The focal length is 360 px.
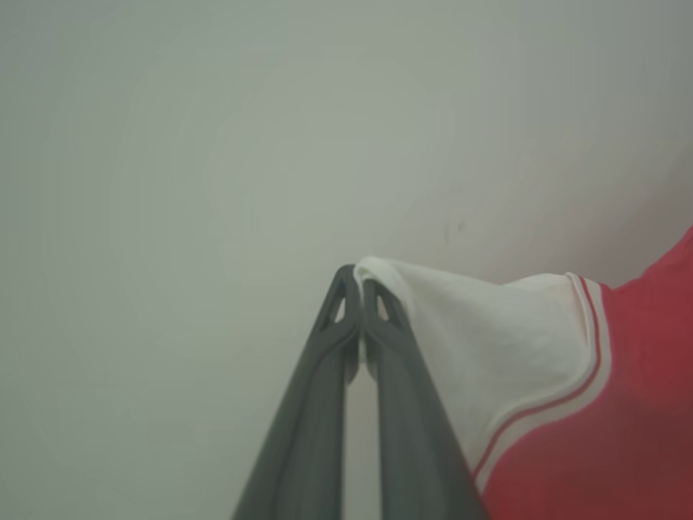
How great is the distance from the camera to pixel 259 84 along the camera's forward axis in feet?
0.771

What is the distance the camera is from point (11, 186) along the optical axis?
24.4 cm

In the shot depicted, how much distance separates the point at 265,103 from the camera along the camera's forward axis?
0.239 meters

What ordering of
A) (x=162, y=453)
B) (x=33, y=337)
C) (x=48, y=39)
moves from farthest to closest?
(x=162, y=453) > (x=33, y=337) > (x=48, y=39)

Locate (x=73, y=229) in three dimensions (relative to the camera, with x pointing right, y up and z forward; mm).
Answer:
(-188, 21, 255)

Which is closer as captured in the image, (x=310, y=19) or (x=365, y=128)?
(x=310, y=19)

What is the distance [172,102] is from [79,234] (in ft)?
0.370

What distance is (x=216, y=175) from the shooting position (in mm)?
251

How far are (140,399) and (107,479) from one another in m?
0.090

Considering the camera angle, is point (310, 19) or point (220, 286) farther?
point (220, 286)

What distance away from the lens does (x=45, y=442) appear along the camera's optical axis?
30.0 centimetres

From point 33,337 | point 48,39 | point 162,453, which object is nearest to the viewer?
point 48,39

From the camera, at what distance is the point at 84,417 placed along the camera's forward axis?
0.971ft

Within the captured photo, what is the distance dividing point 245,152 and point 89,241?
0.414 ft

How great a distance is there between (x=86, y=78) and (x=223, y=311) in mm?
178

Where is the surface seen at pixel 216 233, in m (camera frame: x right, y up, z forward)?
(-0.092, 0.019, 0.262)

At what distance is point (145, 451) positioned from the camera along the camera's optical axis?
30.9cm

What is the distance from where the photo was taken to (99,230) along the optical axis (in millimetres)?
256

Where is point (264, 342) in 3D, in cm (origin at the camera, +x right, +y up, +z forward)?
(-6.4, -6.5, 28.8)

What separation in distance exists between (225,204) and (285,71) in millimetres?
99

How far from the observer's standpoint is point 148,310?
0.902ft

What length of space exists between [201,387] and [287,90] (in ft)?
0.775
